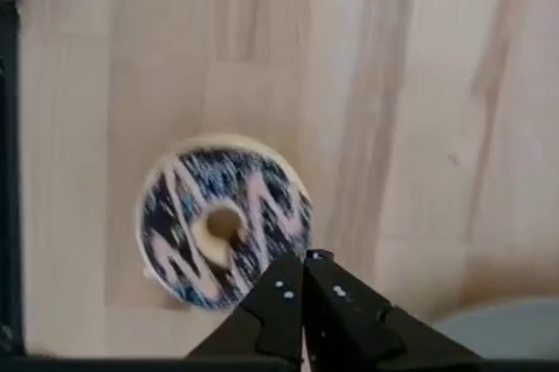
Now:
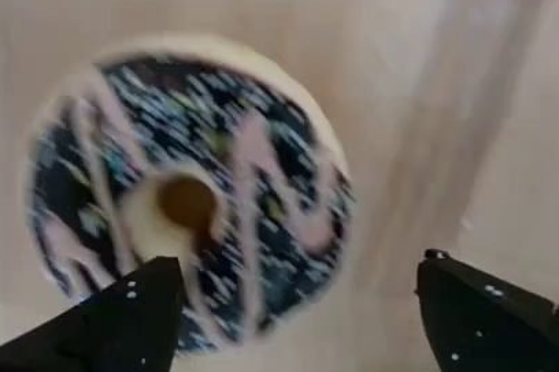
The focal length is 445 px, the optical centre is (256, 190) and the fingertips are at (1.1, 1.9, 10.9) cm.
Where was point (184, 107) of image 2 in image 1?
[221, 170]
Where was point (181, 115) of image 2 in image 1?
[220, 174]
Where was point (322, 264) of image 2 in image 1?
[299, 242]
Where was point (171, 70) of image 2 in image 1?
[214, 153]
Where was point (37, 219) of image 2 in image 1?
[147, 237]
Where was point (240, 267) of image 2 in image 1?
[256, 249]
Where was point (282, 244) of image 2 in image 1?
[277, 234]
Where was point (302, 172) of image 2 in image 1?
[283, 197]
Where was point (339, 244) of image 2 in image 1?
[307, 231]
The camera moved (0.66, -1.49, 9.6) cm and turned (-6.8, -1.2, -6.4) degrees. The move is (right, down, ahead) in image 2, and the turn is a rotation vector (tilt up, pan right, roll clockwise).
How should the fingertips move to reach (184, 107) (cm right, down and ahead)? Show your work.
In image 1: (221, 170)
Lens distortion: small
With the camera's turn undone = (221, 170) rotated by (6.8, 1.2, 6.4) degrees = (235, 113)
Disparity in x = 235 - 184 = 51 px
Pixels from centre = 235 - 256 = -21 px
Depth = (focal length × move right - pixels from centre × move ahead) / disparity = (445 × 0.66 - (-21) × 9.6) / 51 = (293.7 - (-201.6)) / 51 = 495.3 / 51 = 9.7 cm
Right of the camera = (x - centre x) × depth / focal length = (184 - 256) × 9.7 / 445 = -1.6 cm
Down from the camera = (y - centre y) × depth / focal length = (107 - 190) × 9.7 / 445 = -1.8 cm
From the fingertips = (right, down, depth) - fingertips = (-1.6, -1.8, 9.7) - (1.1, 1.9, 10.9) = (-2.7, -3.7, -1.2) cm
Would closing now pinch that exact spot? no
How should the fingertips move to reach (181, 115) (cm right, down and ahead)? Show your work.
In image 1: (220, 174)
Lens distortion: small
With the camera's turn undone = (220, 174) rotated by (6.8, 1.2, 6.4) degrees = (234, 117)
Disparity in x = 234 - 181 = 53 px
Pixels from centre = 234 - 256 = -22 px
Depth = (focal length × move right - pixels from centre × move ahead) / disparity = (445 × 0.66 - (-22) × 9.6) / 53 = (293.7 - (-211.2)) / 53 = 504.9 / 53 = 9.5 cm
Right of the camera = (x - centre x) × depth / focal length = (181 - 256) × 9.5 / 445 = -1.6 cm
Down from the camera = (y - centre y) × depth / focal length = (115 - 190) × 9.5 / 445 = -1.6 cm
From the fingertips = (right, down, depth) - fingertips = (-1.6, -1.6, 9.5) - (1.1, 1.9, 10.9) = (-2.7, -3.5, -1.4) cm
Would closing now pinch that exact spot? no
